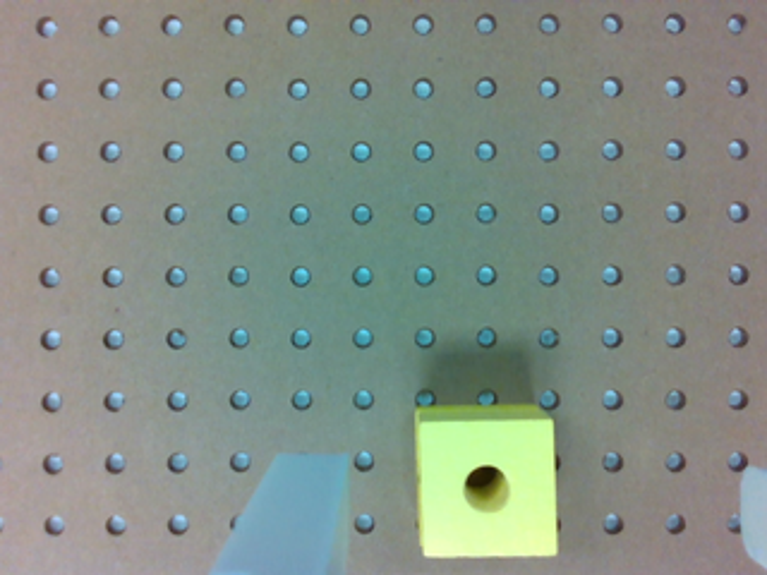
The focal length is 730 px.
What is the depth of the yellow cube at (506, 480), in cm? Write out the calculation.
Actual size ≈ 5.0 cm
Edges: (419, 482), (555, 479)
Size in pixels = √((555 − 419)² + (482 − 479)²) = 136 px
Depth = focal length × actual size / size in pixels = 730 × 5.0 / 136 = 26.8 cm
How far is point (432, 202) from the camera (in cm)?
29.8
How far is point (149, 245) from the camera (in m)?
0.30
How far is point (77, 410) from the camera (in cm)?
30.0
